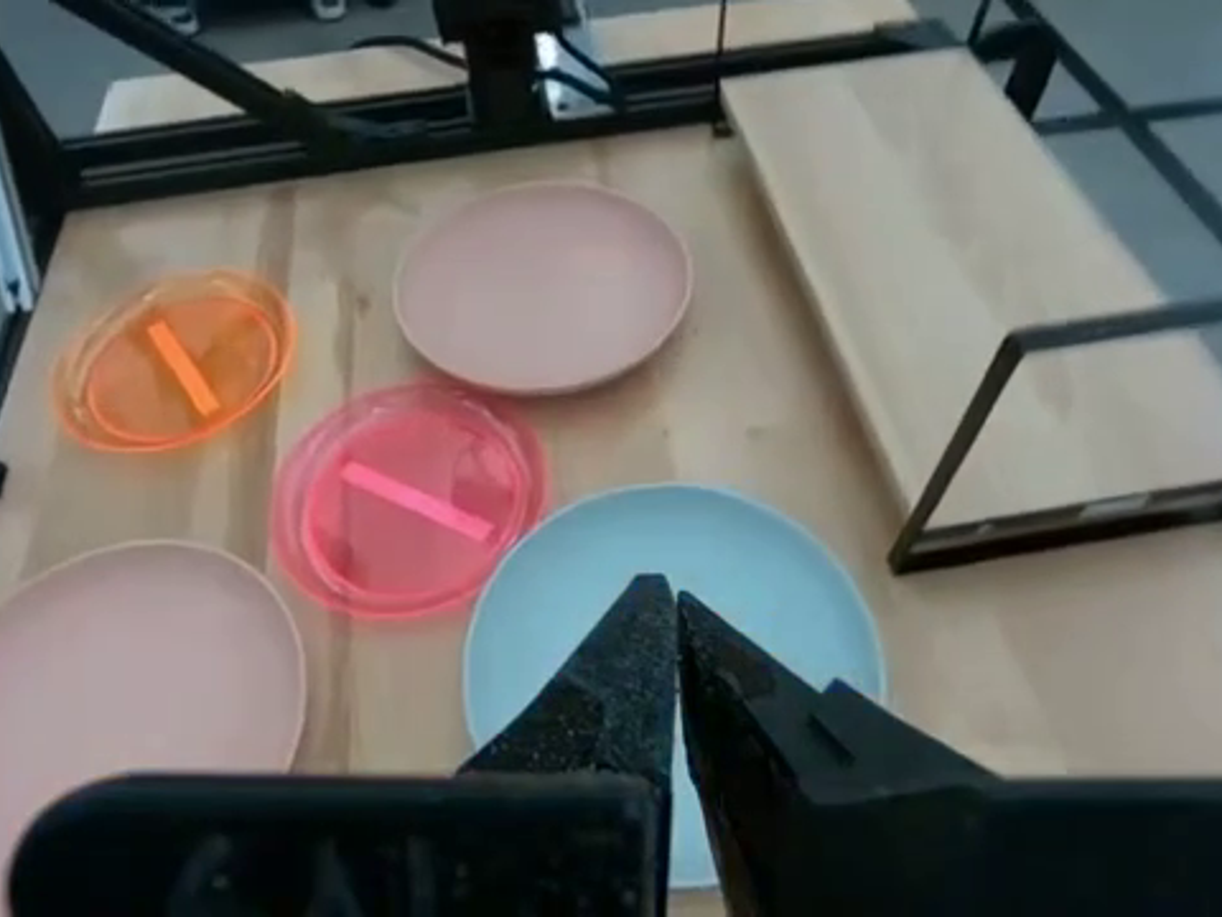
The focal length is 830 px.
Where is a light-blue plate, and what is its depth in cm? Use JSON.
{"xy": [734, 551], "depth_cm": 43.2}
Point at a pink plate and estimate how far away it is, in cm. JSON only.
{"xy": [128, 671], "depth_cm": 41.5}
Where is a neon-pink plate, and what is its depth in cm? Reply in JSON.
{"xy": [411, 480], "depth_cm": 47.6}
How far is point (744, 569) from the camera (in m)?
0.428
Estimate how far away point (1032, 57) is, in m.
0.651
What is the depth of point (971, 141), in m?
0.560
